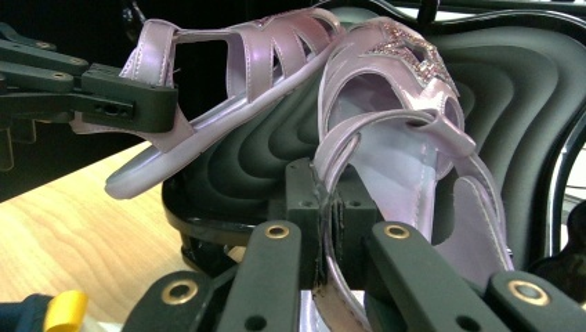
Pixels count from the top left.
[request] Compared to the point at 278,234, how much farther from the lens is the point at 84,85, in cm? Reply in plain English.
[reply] 6.0 cm.
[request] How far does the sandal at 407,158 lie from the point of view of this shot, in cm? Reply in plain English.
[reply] About 13.7 cm from the camera.
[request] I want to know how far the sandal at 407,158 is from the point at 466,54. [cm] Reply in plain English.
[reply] That's roughly 17.5 cm.
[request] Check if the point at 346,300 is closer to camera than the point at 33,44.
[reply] Yes.
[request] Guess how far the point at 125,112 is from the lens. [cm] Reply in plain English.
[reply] 14.0 cm, roughly.
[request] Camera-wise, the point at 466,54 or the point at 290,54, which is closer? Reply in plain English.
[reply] The point at 290,54 is closest.
